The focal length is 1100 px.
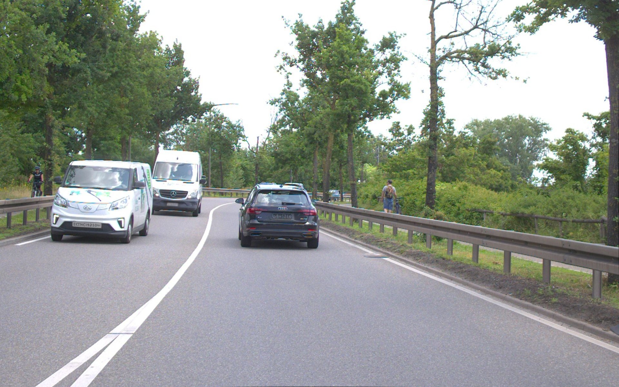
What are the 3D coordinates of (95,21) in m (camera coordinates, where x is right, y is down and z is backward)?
(-7.10, -5.59, -37.03)

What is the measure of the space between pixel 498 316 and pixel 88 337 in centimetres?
485

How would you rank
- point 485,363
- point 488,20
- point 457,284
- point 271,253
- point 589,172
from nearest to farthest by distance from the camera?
point 485,363
point 457,284
point 271,253
point 488,20
point 589,172

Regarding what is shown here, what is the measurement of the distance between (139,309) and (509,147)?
5765 centimetres

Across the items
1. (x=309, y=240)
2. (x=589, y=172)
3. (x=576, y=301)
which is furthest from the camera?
(x=589, y=172)

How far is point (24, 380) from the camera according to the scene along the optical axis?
26.9ft

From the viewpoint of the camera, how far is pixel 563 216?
89.4 feet

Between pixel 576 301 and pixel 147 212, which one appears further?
pixel 147 212

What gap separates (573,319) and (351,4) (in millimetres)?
36732

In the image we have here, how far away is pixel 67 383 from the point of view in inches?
320

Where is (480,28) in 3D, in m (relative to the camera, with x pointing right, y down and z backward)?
(4.26, -3.95, -27.19)

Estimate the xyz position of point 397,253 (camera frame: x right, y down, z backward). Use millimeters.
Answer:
(1891, 1341, -23142)

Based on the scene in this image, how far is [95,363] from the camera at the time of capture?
8988mm

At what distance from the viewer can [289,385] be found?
320 inches

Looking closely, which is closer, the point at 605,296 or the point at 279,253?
the point at 605,296

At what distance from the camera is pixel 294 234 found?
23.8 metres

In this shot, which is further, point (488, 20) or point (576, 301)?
point (488, 20)

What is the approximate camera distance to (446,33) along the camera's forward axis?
27.3 meters

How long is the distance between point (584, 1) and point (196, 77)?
5939 cm

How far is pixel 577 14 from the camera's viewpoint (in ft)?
57.3

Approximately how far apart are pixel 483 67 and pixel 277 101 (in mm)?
46108

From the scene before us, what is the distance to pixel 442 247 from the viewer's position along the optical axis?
76.9ft

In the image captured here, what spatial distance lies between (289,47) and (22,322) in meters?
38.9
